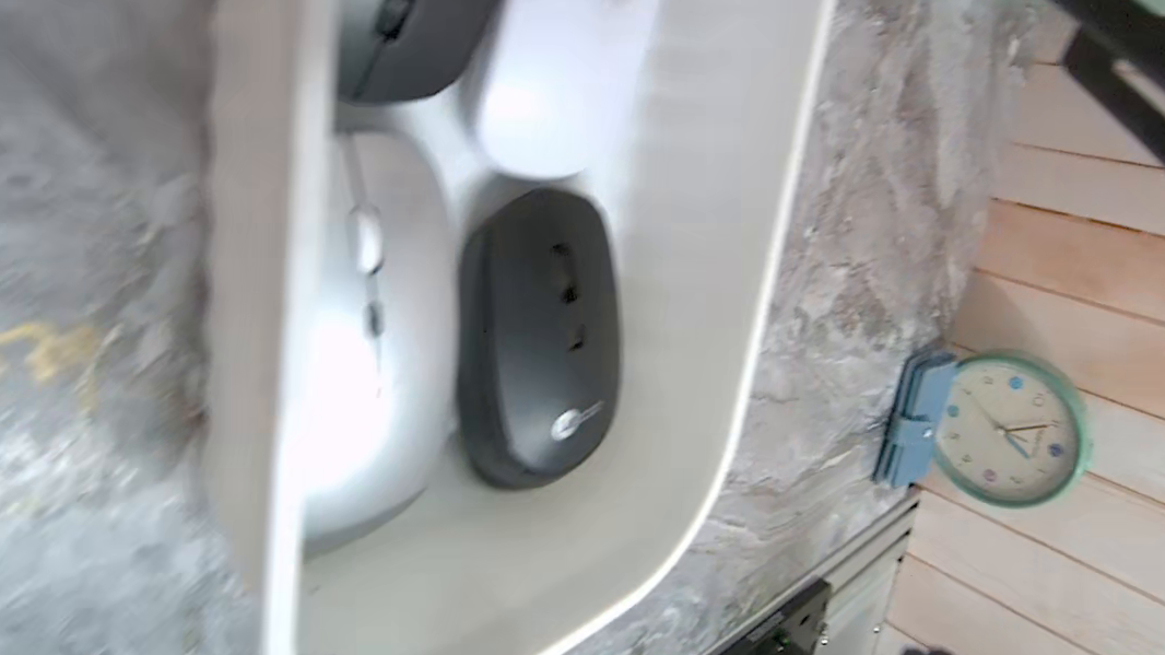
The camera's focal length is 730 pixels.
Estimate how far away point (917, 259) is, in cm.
53.5
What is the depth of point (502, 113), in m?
0.200
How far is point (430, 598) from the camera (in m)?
0.215
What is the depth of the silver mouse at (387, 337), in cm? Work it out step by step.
Actual size: about 10.4 cm
Opposite edges: (367, 532), (408, 139)
Size in the image = sqrt((408 - 367)^2 + (532 - 139)^2) = 395 px
Depth = focal length * actual size / size in the image = 730 * 10.4 / 395 = 19.2 cm
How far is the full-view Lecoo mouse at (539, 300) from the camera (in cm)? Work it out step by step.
Actual size: about 8.9 cm
Opposite edges: (539, 189), (539, 486)
Size in the image = 486 - 189 = 297 px
Depth = focal length * actual size / size in the image = 730 * 8.9 / 297 = 21.9 cm
